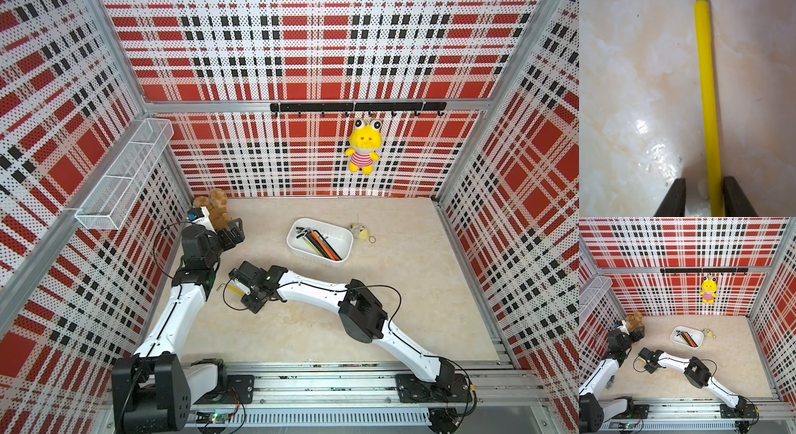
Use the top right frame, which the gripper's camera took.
1. How much should the hand move up or down, in its own frame, to line up with the yellow hex key at (706, 80)? Tell me briefly.
Offset is 2.4 inches up.
2. Measured only along the gripper's pointing direction, how far away from the fingertips is the yellow hex key at (706, 80)? Tell me briefly.
1.0 inches along the approach axis.
3. Sideways distance, fingertips to the yellow hex key at (706, 80)? Tell me briefly.
Approximately 0.1 inches right.
